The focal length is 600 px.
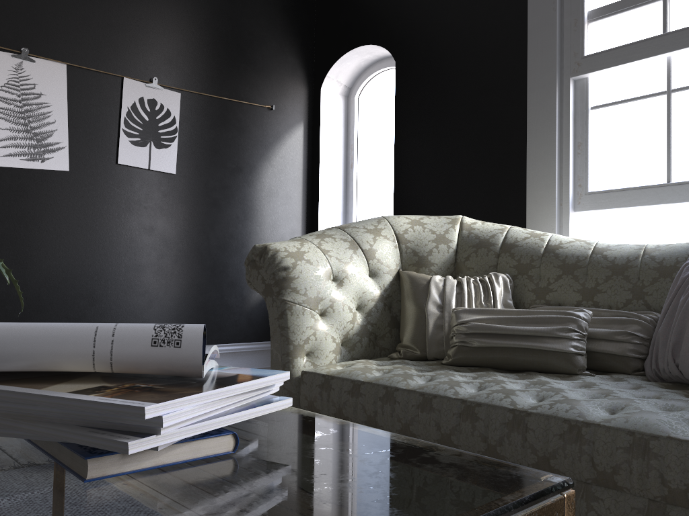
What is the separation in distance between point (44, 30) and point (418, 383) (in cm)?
313

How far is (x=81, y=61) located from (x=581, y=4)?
294 cm

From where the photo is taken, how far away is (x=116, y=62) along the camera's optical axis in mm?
3849

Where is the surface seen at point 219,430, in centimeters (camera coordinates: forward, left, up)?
(65, 14, -17)

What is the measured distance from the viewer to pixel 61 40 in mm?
3620

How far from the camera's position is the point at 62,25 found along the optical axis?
3627 millimetres

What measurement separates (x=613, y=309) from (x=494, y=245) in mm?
633

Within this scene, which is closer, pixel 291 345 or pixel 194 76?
pixel 291 345

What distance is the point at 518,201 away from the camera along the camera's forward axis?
3.53 metres

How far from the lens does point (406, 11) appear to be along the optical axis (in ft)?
13.9

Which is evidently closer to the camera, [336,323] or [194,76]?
[336,323]

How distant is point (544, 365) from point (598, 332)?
272 millimetres

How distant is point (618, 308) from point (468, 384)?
848mm

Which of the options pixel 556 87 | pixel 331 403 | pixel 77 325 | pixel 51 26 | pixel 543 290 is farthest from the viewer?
pixel 51 26

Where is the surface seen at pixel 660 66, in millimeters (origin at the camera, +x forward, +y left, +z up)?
(2946, -1560, 1007)

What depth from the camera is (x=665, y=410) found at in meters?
1.60

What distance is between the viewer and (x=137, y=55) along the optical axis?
394cm

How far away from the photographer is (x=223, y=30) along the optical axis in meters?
4.39

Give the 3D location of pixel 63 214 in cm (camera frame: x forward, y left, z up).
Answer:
(362, 170, 34)

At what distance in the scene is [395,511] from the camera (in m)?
0.49

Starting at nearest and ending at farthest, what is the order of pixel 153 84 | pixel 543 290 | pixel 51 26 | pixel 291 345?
pixel 291 345, pixel 543 290, pixel 51 26, pixel 153 84

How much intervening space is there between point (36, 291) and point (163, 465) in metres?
3.35

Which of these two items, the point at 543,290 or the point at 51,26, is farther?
the point at 51,26
